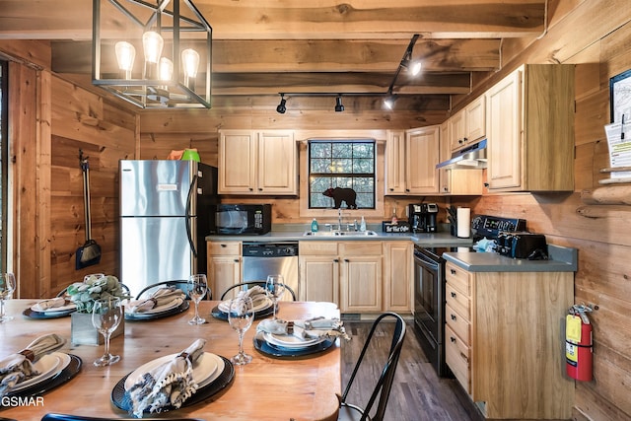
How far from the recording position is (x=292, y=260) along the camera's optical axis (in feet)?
11.0

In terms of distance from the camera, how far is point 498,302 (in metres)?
1.91

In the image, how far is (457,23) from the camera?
2.09 meters

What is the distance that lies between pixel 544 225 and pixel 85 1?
344cm

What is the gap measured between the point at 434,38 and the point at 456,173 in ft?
4.46

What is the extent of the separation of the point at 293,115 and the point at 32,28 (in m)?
2.48

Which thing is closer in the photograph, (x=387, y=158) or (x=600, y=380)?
(x=600, y=380)

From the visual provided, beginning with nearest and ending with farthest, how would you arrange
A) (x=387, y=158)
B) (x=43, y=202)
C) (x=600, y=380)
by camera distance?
1. (x=600, y=380)
2. (x=43, y=202)
3. (x=387, y=158)

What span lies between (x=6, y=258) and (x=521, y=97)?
3894 millimetres

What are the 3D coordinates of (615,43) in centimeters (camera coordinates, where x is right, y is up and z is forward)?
(156, 87, 163)

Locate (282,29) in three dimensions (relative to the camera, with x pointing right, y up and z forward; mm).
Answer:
(-220, 1208, 2090)

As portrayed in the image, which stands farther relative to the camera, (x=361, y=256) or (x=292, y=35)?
(x=361, y=256)

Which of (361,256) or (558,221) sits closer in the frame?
(558,221)

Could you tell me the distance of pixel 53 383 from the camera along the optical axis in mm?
918

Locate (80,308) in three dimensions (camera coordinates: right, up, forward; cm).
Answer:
(-90, -37, 120)

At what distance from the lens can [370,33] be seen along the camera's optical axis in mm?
2094

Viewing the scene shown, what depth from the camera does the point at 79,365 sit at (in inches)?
40.4

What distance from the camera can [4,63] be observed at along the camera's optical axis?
2.42m

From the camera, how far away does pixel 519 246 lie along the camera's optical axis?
2.07 m

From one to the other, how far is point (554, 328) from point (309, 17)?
249 cm

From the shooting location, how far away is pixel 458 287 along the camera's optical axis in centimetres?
211

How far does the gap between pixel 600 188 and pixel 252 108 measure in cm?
348

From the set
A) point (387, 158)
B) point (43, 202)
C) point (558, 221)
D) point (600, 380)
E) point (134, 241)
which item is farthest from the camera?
point (387, 158)
